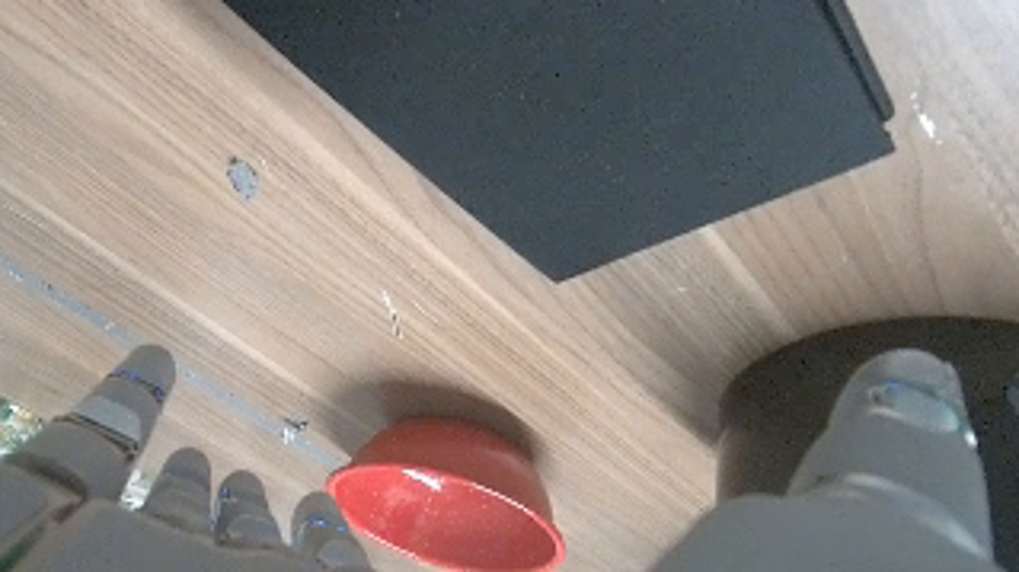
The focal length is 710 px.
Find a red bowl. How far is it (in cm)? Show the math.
Position in the image: (493, 532)
Opposite edges: (359, 452), (563, 544)
Size in pixels = √((563 − 359)² + (544 − 452)²) = 224 px
Actual size ≈ 14.9 cm
Depth = focal length × actual size ÷ size in pixels = 710 × 14.9 ÷ 224 = 47.2 cm
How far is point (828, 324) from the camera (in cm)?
31.3
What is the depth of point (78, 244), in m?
0.421
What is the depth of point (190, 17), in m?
0.268
